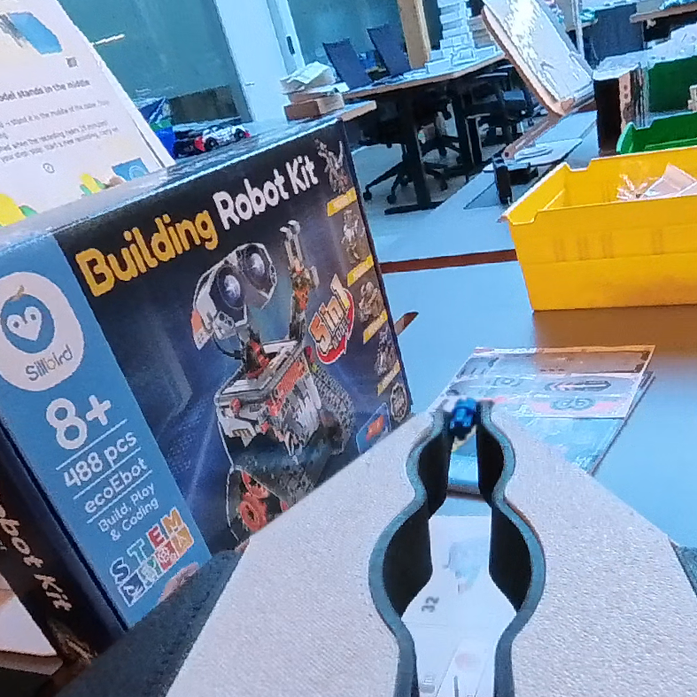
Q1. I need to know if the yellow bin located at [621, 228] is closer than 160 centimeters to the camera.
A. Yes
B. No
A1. A.

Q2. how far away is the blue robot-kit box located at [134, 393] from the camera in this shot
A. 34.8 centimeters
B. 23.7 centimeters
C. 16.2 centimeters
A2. A.

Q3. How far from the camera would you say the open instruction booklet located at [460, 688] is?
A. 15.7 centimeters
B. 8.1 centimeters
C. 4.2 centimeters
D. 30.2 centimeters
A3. D.

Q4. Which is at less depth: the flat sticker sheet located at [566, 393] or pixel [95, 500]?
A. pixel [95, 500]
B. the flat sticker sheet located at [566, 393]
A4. A.

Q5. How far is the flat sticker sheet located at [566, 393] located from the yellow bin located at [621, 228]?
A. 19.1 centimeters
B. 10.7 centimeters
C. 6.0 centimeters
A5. A.

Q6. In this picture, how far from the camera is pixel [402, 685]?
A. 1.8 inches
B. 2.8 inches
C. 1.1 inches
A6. B.

